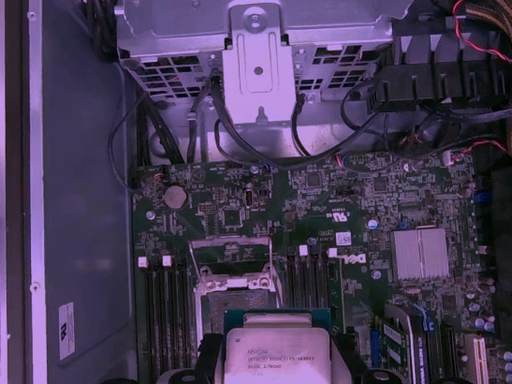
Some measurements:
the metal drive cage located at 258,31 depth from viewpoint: 259 mm
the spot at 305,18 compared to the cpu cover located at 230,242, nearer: the spot at 305,18
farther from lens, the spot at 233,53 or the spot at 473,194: the spot at 473,194
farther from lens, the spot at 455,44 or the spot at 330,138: the spot at 330,138
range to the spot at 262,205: 328 mm
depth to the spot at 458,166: 329 mm
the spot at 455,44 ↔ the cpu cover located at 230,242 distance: 227 mm
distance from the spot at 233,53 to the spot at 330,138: 131 mm
